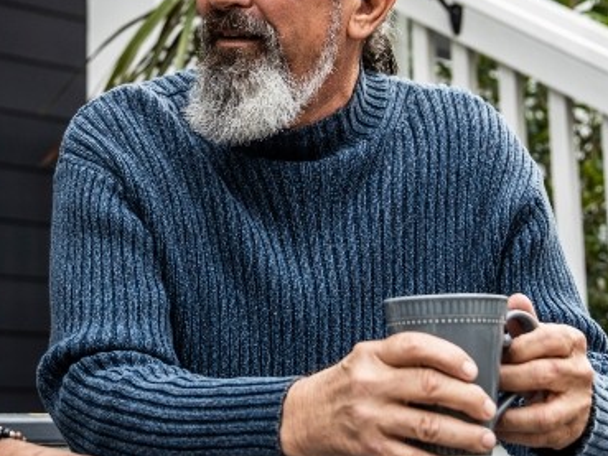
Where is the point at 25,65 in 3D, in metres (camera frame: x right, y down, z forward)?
(-0.88, -0.52, 5.32)

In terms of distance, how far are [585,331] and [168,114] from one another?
20.1 inches

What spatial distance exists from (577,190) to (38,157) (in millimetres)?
2711

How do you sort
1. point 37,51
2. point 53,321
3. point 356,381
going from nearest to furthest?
point 356,381 → point 53,321 → point 37,51

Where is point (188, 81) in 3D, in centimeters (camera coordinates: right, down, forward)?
(-14, -17, 199)

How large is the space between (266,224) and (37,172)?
3595mm

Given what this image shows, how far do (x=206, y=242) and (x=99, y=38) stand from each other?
175 cm

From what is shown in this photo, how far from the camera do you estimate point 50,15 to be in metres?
5.43

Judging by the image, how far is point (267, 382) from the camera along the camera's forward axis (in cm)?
156

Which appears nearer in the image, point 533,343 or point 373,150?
point 533,343

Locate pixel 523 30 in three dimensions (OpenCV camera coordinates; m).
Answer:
(0.38, -0.35, 3.00)

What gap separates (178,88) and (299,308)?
324mm

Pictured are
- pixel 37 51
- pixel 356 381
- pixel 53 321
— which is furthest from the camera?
pixel 37 51

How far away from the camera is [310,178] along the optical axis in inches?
74.6

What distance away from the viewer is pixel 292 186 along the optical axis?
6.19ft

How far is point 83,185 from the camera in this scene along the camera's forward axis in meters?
1.78

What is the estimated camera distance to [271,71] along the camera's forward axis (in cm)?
189

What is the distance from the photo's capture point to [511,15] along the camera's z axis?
3.02m

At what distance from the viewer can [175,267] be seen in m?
1.79

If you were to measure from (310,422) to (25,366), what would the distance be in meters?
3.88

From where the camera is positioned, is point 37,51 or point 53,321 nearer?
point 53,321

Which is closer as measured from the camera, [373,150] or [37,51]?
[373,150]

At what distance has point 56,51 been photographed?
17.8 ft
